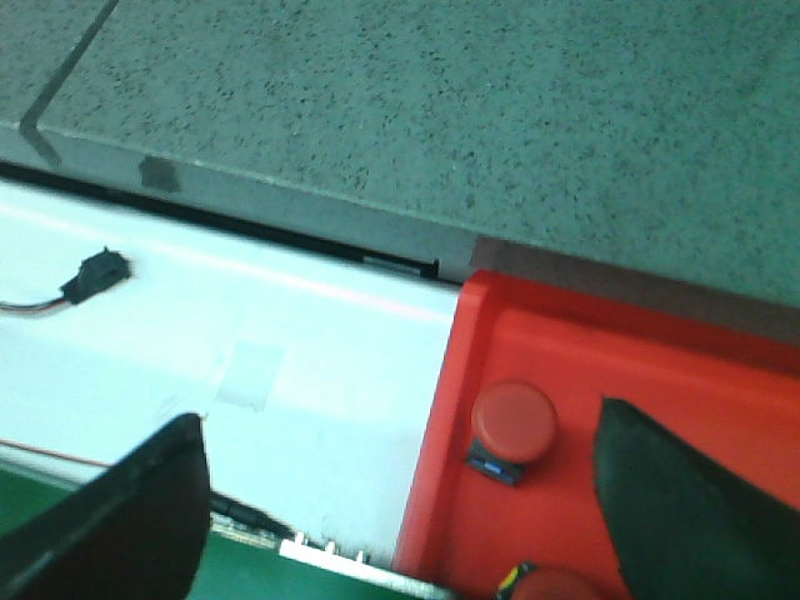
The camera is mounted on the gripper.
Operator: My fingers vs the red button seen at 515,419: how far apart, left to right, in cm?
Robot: right: 5.0cm
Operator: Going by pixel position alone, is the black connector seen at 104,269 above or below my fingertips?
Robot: above
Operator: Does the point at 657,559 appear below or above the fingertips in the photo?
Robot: below
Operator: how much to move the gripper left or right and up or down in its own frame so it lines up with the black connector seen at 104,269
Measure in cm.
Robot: left: 19.0cm, down: 5.7cm
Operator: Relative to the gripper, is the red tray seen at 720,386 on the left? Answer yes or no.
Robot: no
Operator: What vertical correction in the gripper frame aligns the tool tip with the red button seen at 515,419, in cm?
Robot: down: 8.4cm
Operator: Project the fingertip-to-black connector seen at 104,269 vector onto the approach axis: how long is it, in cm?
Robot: 27.2cm
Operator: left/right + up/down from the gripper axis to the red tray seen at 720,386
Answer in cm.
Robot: right: 18.2cm, down: 10.9cm
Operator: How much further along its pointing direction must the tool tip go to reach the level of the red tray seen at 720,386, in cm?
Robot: 21.8cm
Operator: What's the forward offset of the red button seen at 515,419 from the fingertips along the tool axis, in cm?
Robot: 14.4cm
